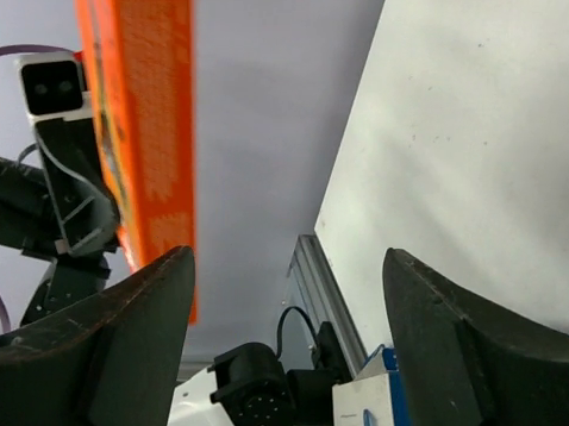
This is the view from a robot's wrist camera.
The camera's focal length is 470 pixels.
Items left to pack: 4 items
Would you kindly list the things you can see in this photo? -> I can see an orange object, black gripper fingers, black and white robotic parts, some cables, a pale flat surface, a metal rail, and a blue and white item near the bottom.
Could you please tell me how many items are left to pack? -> There are 4 items left to pack.
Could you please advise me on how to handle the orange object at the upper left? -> Please grip it gently and steadily by its sides, so that it isn't crushed or dropped.
Along the viewing direction, how far away is the pack at x=131, y=83, in centimeters? Digits only. -> 14.5
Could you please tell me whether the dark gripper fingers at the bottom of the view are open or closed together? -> They are open, with a clear gap between them.
